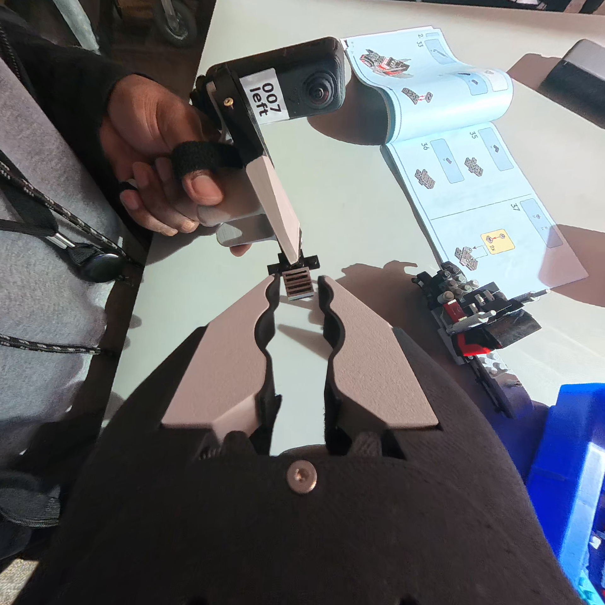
Q: i need the depth for the grey grille tile at (298,282)
A: ~15.1 centimetres.
Q: Camera-to-surface at (492,227) range?
A: ~25.0 centimetres.
Q: Find the distance between the grey grille tile at (298,282) and the surface at (515,74).
A: ~40.9 centimetres.
